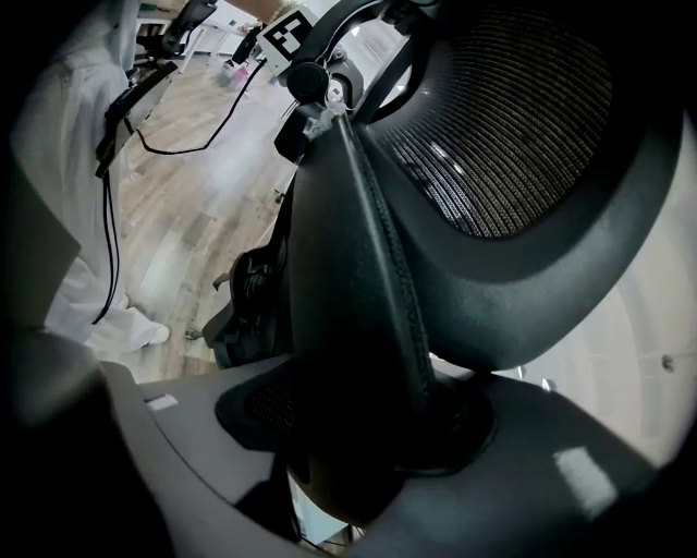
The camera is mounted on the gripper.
The camera's distance to the spot at (241, 203) is greater than its distance to the spot at (203, 279) by 34.4 cm.
The spot at (270, 170) sits 144.4 cm from the camera.
Of the two, the spot at (204, 194) and the spot at (210, 352), the farther is the spot at (204, 194).
In terms of distance to the camera, between the spot at (242, 234) and the spot at (248, 176) the larger belongs to the spot at (248, 176).
The Euclidean distance from the spot at (241, 203) to the spot at (242, 234) measures 29.6 cm.
